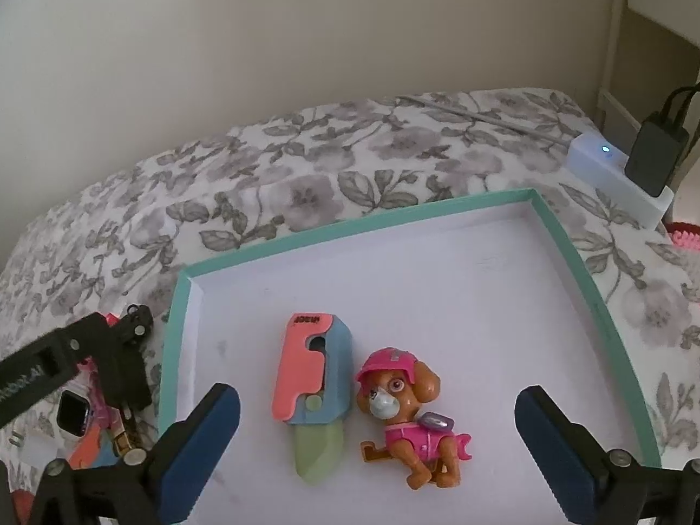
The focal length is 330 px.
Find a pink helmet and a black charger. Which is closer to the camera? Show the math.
Pink helmet: at (394, 359), depth: about 17.0 cm
Black charger: at (634, 168), depth: about 21.4 cm
Depths: 17.0 < 21.4
Closer: pink helmet
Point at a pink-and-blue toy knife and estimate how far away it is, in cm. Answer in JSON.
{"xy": [312, 373], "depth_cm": 18.8}
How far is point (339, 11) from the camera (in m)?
0.33
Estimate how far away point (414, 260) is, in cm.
24.3
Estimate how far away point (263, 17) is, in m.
0.33
